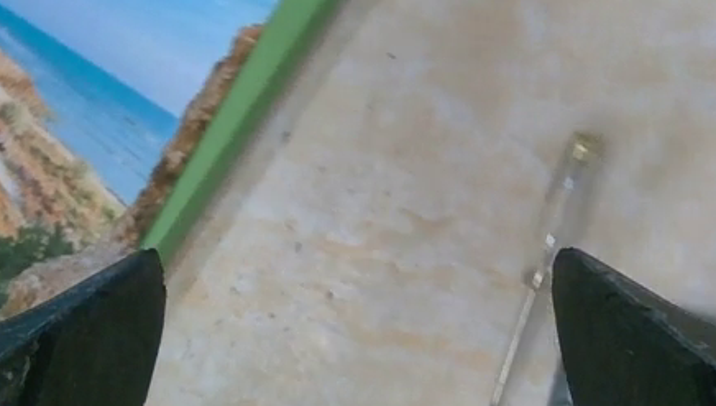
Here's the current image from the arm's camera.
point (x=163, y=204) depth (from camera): 353 mm
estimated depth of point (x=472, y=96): 344 mm
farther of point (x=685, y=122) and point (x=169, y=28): point (x=169, y=28)
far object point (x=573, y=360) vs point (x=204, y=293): point (x=204, y=293)
